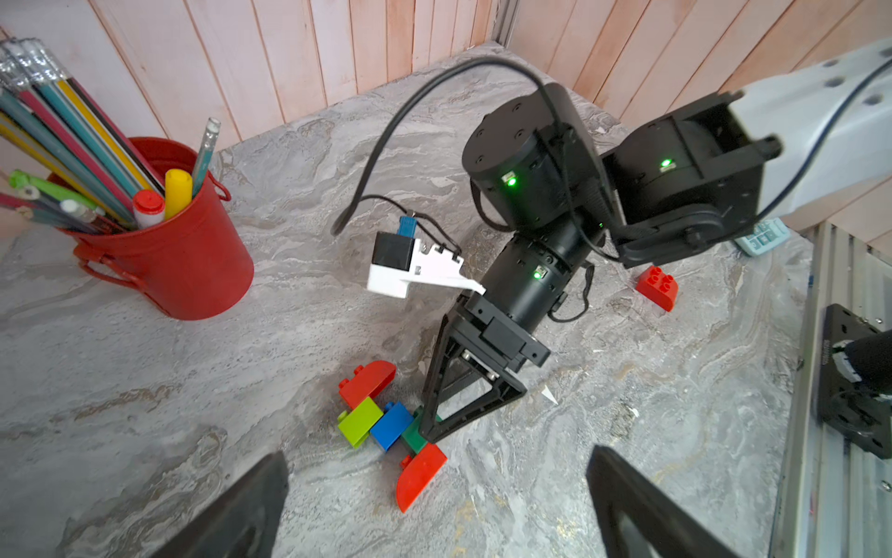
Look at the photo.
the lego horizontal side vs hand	left
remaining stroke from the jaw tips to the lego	11.1 cm
